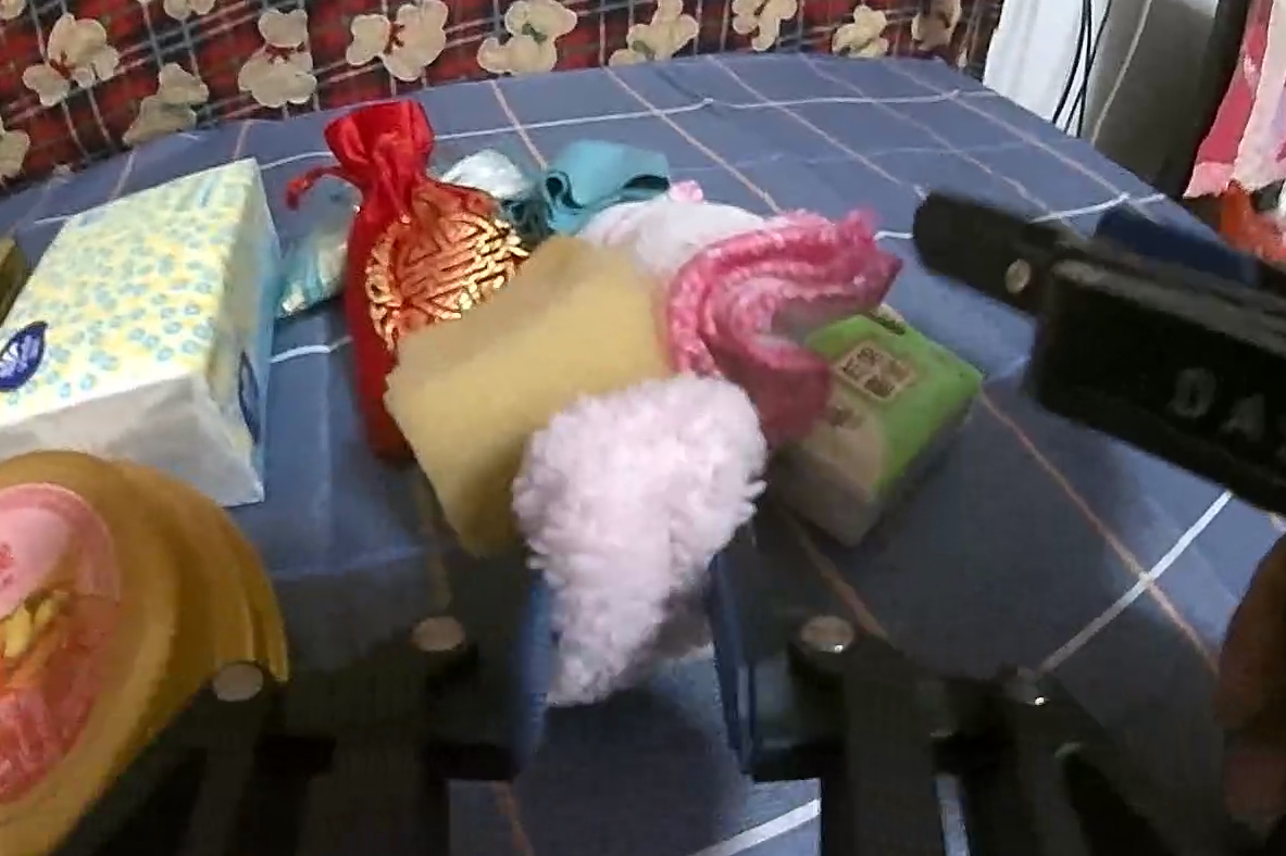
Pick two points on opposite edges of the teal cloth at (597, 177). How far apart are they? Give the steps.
True span ≈ 4.9 cm
Endpoints: (508, 217), (654, 152)
Apparent span = √((654 - 508)² + (217 - 152)²) = 160 px
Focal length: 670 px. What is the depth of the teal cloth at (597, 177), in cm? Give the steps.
Depth = focal length × true span / apparent span = 670 × 4.9 / 160 = 20.5 cm
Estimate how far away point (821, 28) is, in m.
0.53
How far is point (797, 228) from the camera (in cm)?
13.2
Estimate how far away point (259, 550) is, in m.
0.15
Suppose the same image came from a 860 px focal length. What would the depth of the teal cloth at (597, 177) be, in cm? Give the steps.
Depth = focal length × true span / apparent span = 860 × 4.9 / 160 = 26.3 cm
